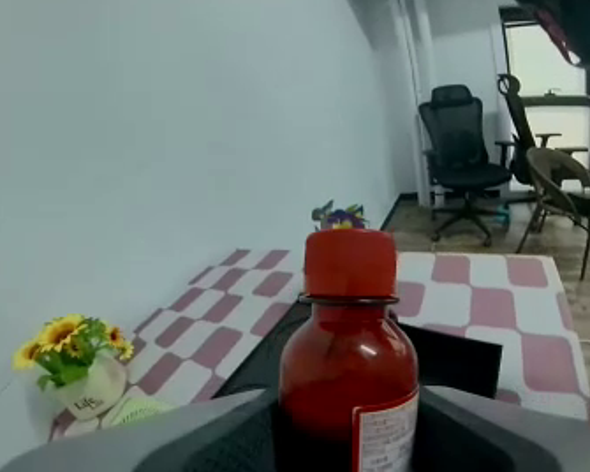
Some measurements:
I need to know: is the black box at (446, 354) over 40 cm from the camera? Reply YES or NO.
NO.

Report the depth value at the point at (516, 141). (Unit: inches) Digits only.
62.0

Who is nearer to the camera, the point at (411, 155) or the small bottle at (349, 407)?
small bottle at (349, 407)

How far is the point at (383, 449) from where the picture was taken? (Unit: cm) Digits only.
6.0

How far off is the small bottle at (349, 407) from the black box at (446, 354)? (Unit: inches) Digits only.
9.7

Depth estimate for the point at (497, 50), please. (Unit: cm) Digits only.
166.2

